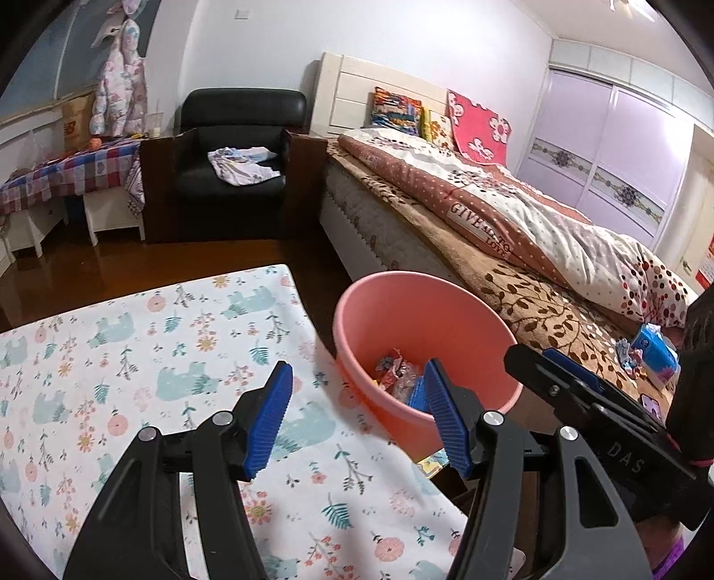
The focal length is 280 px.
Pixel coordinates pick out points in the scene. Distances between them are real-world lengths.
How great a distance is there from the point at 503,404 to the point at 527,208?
510mm

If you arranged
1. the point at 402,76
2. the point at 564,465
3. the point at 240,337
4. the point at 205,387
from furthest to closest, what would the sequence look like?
1. the point at 402,76
2. the point at 240,337
3. the point at 205,387
4. the point at 564,465

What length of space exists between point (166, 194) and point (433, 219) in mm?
1151

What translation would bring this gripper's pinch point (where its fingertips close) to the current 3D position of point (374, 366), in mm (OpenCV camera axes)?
(26, 83, 308)

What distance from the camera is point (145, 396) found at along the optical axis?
0.180m

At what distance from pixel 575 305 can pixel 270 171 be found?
1.256 m

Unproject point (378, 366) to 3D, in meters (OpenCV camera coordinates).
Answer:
(0.033, 0.117, 0.436)

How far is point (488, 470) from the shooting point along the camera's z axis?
2.14 inches

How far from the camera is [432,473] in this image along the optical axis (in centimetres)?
36.9

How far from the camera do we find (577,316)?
42.1cm

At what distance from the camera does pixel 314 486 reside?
16.8 cm

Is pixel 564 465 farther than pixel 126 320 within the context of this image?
No

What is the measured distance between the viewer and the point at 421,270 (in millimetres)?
660

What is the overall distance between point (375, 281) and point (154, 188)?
4.003 ft

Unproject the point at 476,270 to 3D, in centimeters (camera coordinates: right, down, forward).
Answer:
(23.3, -4.8, 50.5)

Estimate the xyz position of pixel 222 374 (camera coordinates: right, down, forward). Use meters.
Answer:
(-0.126, 0.074, 0.226)

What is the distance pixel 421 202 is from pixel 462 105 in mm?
1779

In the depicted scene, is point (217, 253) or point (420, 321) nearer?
point (420, 321)

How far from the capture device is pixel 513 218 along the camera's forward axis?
52.2 cm

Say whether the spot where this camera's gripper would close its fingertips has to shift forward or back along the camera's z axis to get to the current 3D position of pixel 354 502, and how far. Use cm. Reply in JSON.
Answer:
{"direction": "forward", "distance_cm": 3.2}

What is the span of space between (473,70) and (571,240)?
2.170 m

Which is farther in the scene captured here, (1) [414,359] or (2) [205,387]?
(1) [414,359]

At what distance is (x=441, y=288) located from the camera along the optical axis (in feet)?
1.214

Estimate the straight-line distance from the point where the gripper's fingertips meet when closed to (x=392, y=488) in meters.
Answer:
0.129

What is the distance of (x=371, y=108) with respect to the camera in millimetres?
1568

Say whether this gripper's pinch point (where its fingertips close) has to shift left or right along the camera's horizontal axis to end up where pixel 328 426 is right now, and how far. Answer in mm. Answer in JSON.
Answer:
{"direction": "left", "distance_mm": 25}

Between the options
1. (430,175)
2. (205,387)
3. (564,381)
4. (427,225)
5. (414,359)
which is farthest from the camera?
(430,175)
